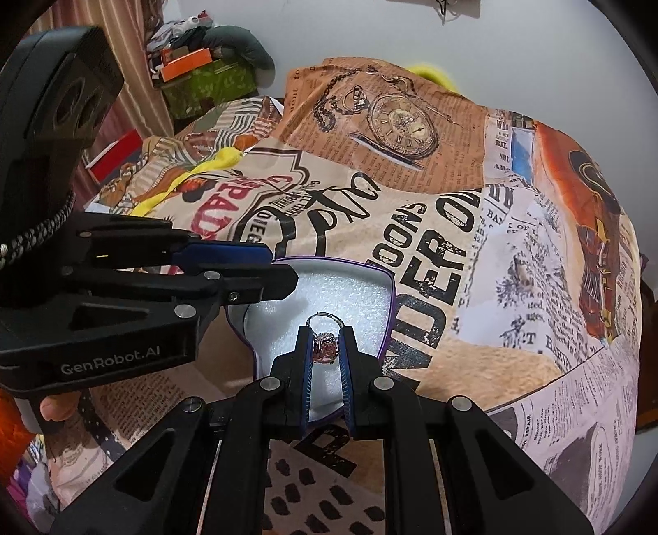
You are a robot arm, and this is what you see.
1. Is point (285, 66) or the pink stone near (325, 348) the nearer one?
pink stone near (325, 348)
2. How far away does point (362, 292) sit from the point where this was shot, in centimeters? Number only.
14.8
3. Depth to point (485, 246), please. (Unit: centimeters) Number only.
18.3
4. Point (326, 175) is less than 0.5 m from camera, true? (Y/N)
Y
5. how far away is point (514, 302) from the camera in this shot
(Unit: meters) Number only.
0.143
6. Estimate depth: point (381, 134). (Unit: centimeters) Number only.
35.1
